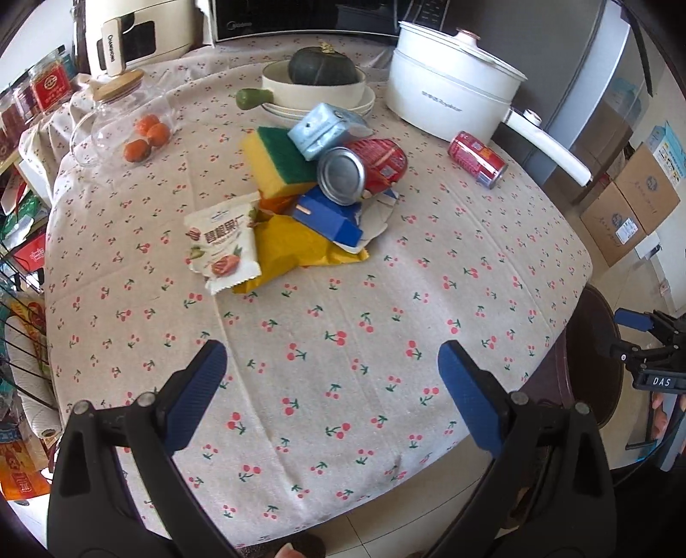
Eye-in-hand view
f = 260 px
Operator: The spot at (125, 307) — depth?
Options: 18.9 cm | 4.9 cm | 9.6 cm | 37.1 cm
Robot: 18.9 cm
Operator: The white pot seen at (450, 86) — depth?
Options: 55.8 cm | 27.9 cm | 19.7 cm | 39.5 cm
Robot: 27.9 cm
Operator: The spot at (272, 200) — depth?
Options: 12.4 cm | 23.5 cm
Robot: 23.5 cm
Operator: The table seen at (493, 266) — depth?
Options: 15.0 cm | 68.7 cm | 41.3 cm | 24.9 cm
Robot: 24.9 cm
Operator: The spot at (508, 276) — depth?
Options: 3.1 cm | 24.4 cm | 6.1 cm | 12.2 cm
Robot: 24.4 cm
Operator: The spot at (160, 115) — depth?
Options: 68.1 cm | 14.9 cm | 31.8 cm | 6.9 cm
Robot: 31.8 cm
